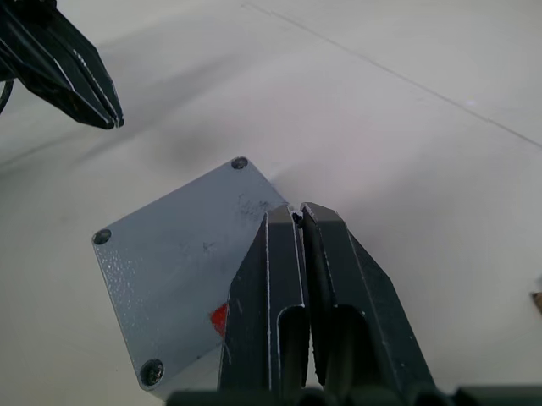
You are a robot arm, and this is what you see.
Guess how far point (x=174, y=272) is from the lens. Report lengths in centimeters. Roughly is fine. about 12 centimeters
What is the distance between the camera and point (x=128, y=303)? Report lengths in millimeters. about 116 millimeters
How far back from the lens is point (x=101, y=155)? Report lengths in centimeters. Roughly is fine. about 26 centimeters
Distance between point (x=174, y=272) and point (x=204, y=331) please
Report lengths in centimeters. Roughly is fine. about 3 centimeters
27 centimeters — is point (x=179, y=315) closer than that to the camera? yes
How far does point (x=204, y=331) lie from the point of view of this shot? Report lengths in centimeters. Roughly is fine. about 11 centimeters
